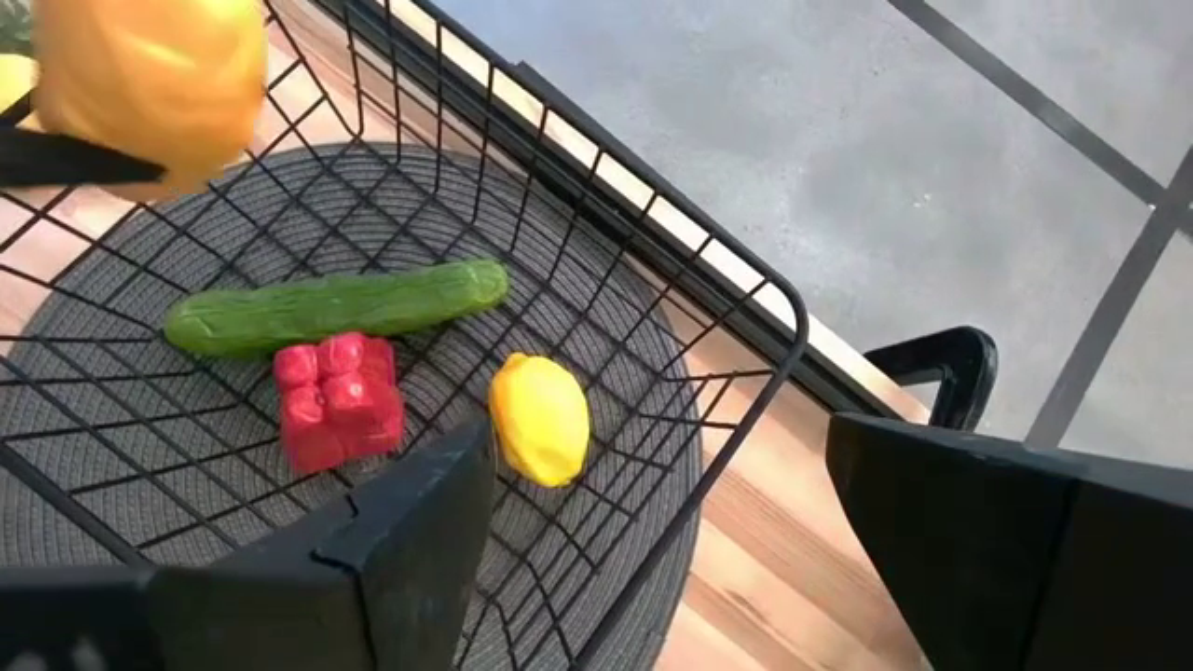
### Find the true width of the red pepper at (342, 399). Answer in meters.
0.052

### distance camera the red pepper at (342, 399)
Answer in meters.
0.267

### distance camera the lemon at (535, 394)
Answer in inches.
11.9

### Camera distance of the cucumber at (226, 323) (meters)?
0.293

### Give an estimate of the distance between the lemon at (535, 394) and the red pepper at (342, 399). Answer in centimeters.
8.9

